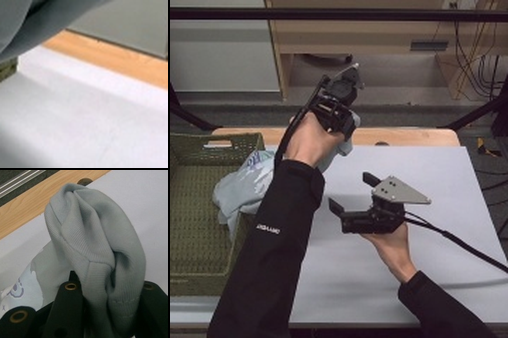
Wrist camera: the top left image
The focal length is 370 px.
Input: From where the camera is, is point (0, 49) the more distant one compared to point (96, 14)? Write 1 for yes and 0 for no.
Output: 0
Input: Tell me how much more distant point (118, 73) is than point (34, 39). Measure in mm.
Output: approximately 334 mm
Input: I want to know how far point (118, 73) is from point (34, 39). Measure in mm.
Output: approximately 341 mm
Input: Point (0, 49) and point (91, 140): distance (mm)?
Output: approximately 220 mm
